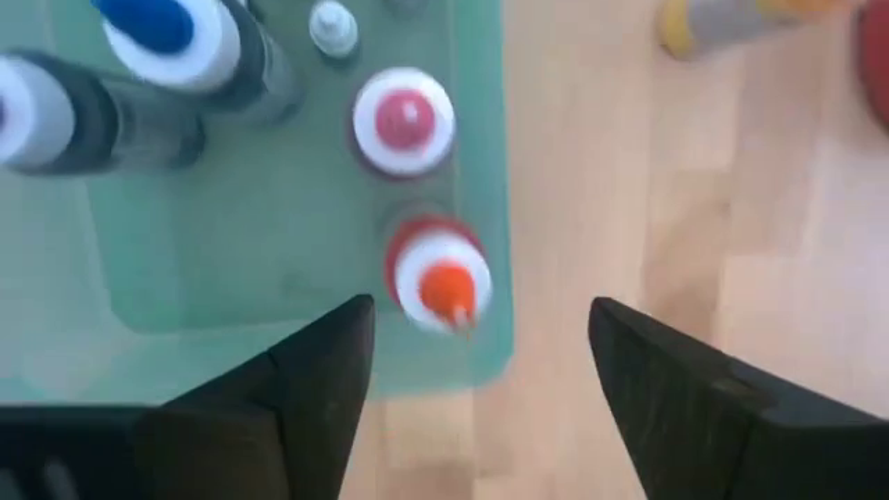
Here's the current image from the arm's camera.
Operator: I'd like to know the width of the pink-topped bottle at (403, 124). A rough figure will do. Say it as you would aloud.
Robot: Three centimetres
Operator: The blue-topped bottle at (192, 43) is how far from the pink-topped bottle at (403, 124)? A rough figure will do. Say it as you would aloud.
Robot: Five centimetres
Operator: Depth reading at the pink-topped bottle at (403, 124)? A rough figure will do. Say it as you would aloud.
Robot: Twelve centimetres
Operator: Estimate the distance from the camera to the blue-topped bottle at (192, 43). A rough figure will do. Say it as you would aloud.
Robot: Eleven centimetres
